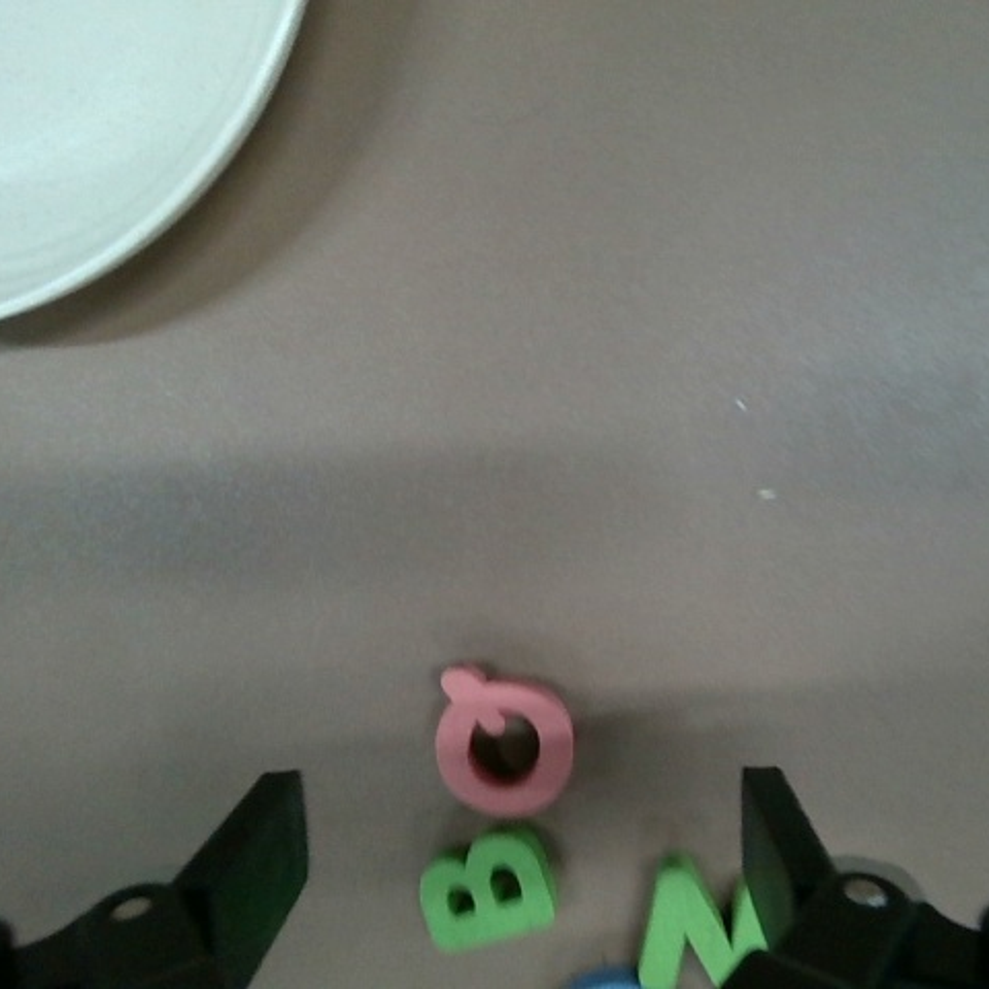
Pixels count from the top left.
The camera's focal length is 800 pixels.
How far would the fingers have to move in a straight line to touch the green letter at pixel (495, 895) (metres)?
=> 0.047
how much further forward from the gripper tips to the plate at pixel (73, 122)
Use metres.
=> 0.043
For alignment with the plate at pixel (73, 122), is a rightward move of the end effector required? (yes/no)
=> No.
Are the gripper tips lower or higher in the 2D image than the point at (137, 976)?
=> Higher.
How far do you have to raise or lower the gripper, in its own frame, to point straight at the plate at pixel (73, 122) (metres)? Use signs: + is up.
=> +0.146
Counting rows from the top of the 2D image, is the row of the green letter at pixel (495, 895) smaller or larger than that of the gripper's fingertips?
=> Larger.
